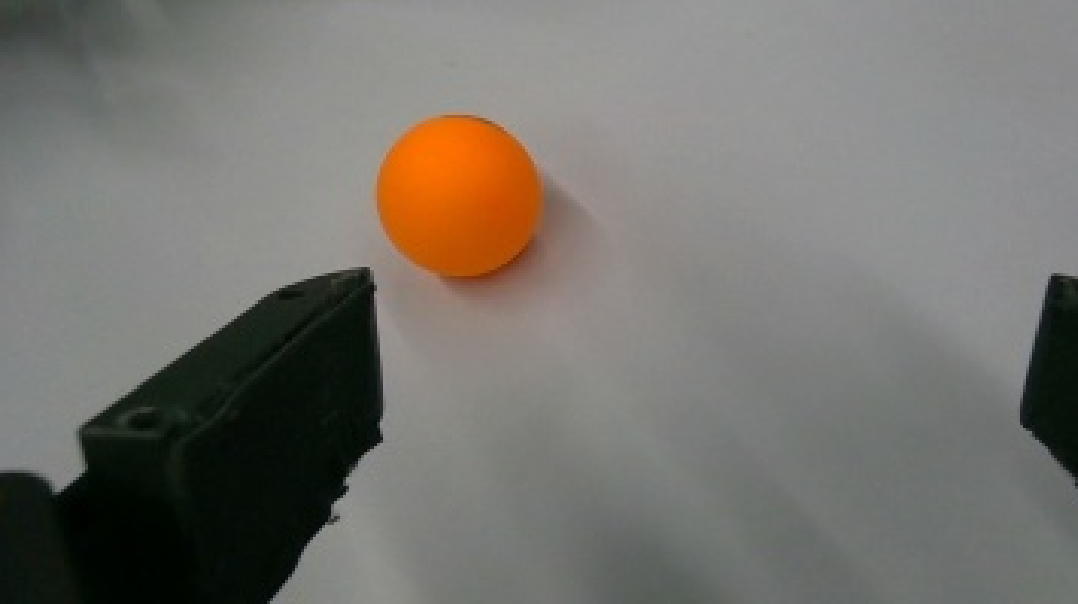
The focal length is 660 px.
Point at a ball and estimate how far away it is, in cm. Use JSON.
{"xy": [457, 195], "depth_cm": 15.0}
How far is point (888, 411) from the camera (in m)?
0.145
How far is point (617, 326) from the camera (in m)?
0.163
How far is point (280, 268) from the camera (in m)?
0.181
